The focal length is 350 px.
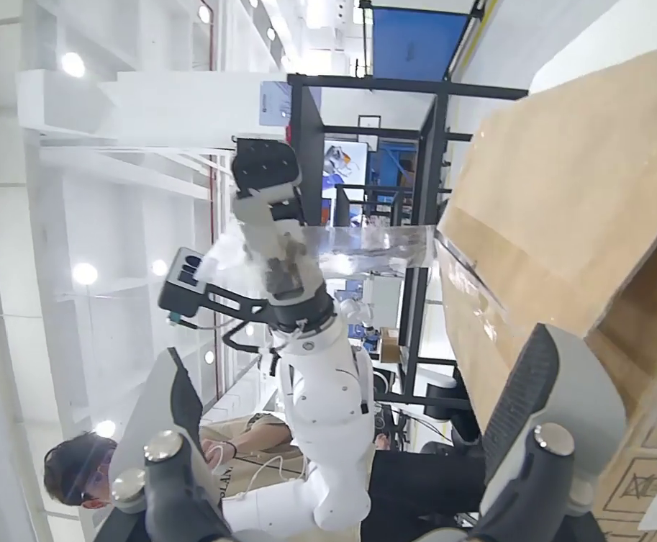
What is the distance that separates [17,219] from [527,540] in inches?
176.58

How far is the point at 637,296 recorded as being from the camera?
4.52 inches

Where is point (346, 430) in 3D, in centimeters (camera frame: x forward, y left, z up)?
(39.3, -1.7, -19.0)

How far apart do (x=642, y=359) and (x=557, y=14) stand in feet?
7.728

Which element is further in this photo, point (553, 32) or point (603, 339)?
point (553, 32)

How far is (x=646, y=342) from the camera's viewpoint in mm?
110

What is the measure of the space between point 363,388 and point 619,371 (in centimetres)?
29.0

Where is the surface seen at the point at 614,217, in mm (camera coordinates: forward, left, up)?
(119, -104, 20)

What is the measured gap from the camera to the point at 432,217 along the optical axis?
0.856 m

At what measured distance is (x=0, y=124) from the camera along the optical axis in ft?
11.212

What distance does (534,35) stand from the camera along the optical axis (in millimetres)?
2019

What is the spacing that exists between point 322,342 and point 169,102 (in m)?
4.898

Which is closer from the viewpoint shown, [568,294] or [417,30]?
[568,294]

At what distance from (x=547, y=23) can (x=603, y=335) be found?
2.459 metres

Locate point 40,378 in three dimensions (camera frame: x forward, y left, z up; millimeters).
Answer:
(3436, 2777, -1042)

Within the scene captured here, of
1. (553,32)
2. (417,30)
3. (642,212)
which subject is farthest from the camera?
(417,30)

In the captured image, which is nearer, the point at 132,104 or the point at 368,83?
the point at 368,83

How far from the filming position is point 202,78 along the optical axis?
14.045 feet

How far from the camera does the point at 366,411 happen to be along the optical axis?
394 millimetres

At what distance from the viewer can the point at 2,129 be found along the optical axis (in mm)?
3423

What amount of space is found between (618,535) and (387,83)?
899mm

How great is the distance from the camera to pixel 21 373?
3.430 m

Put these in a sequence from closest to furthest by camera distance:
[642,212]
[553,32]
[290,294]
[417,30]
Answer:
[642,212] < [290,294] < [553,32] < [417,30]
